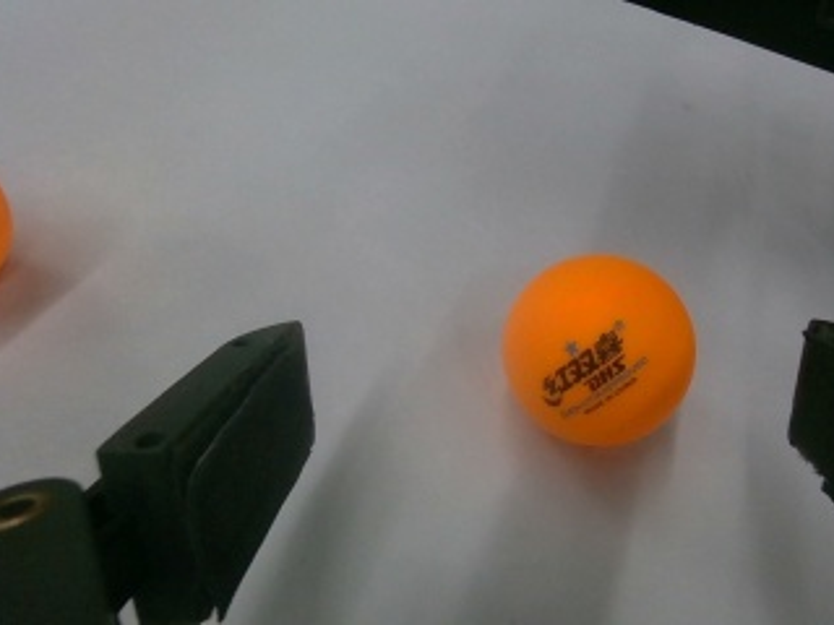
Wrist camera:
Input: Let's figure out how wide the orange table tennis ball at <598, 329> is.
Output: 4 centimetres wide.
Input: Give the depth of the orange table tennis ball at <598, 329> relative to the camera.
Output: Approximately 10 centimetres.
